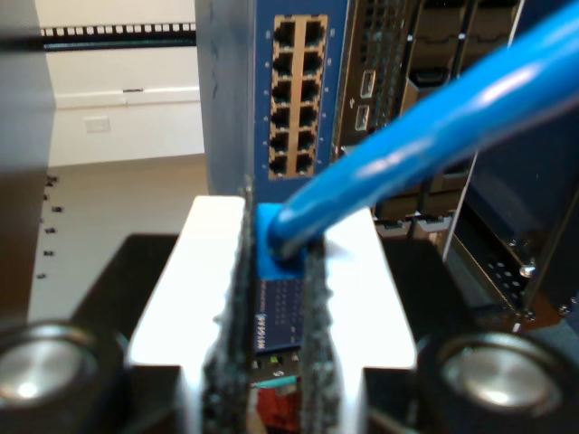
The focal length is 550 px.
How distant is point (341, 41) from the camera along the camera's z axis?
0.271 meters

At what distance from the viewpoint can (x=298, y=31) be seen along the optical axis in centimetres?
26.4

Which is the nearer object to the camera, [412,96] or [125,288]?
[125,288]

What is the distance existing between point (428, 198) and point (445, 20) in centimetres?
10.9

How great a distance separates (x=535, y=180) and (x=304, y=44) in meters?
0.316

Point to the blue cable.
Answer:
[425, 126]

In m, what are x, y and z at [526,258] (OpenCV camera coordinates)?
(0.214, 0.040, 0.514)

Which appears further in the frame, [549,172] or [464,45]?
[549,172]

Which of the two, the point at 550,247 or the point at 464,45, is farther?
the point at 550,247

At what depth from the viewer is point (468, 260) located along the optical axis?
55.8 cm

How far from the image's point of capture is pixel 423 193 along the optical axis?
34.0 centimetres

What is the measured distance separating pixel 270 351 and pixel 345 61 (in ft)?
0.665

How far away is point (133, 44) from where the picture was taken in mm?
1020

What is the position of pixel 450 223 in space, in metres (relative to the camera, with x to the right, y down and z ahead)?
(0.099, 0.006, 0.355)

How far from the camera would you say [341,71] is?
279mm

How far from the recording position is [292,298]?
359mm

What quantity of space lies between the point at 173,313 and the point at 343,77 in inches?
8.94

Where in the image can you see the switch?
(294, 99)

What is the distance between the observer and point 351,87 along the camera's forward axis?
0.929ft
